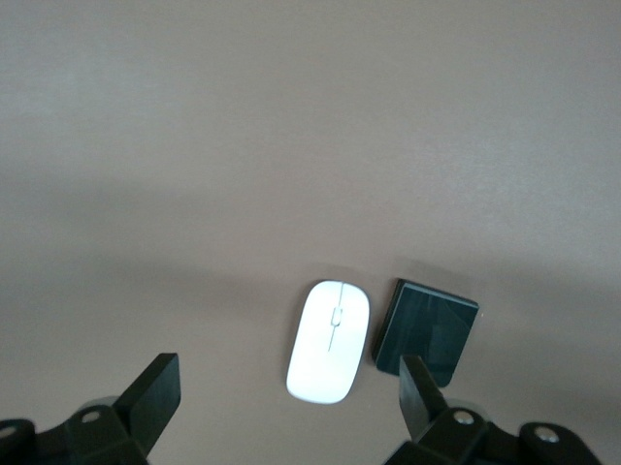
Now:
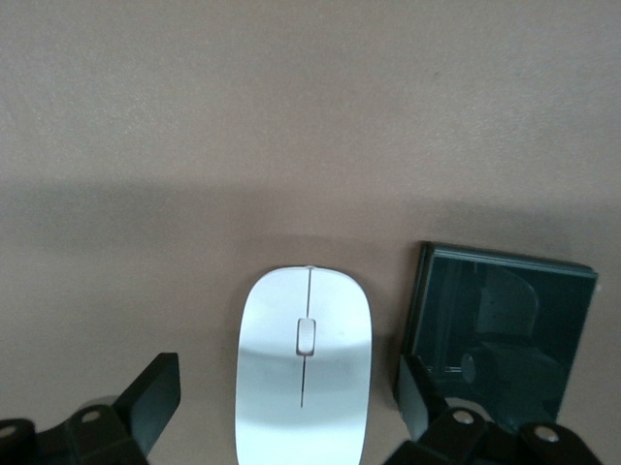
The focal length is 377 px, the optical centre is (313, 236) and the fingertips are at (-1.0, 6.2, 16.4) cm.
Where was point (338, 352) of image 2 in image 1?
[350, 327]
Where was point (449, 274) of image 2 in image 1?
[410, 298]
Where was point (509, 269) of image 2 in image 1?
[440, 299]
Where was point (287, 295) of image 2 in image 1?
[330, 294]
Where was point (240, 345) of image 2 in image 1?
[301, 317]
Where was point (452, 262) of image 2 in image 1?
[413, 291]
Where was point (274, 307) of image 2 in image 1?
[321, 299]
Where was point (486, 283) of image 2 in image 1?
[429, 305]
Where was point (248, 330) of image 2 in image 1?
[308, 310]
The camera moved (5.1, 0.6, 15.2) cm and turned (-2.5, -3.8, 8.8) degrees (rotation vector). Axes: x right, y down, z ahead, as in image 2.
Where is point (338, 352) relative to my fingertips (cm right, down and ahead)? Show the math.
Same point in image 1: (350, 327)
Lens distortion: small
Without the rotation = (350, 327) rotated by (2.5, 3.8, -8.8) degrees = (387, 302)
Disparity in y = 302 - 352 = -50 px
Pixels from centre = 302 - 236 = 66 px
Depth = (focal length * move down - pixels from centre * move ahead) / disparity = (377 * 0.6 - 66 * 15.2) / (-50) = (226.2 - 1003.2) / (-50) = -777 / (-50) = 15.5 cm
Right of the camera = (x - centre x) * depth / focal length = (338 - 313) * 15.5 / 377 = 1.0 cm
Down from the camera = (y - centre y) * depth / focal length = (352 - 236) * 15.5 / 377 = 4.8 cm
From the fingertips = (right, down, depth) - fingertips = (1.0, 4.8, 15.5) - (-1.0, 6.2, 16.4) = (2.0, -1.4, -0.9) cm
Is that point where the fingertips would close? maybe
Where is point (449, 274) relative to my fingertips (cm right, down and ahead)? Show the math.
Same point in image 1: (410, 298)
Lens distortion: small, but there's too little parallax to triangulate reliably
Estimated depth ≈ 15.3 cm
Right of the camera = (x - centre x) * depth / focal length = (449 - 313) * 15.3 / 377 = 5.5 cm
Down from the camera = (y - centre y) * depth / focal length = (274 - 236) * 15.3 / 377 = 1.5 cm
From the fingertips = (right, down, depth) - fingertips = (5.5, 1.5, 15.3) - (-1.0, 6.2, 16.4) = (6.5, -4.7, -1.1) cm
Is that point where the fingertips would close? no
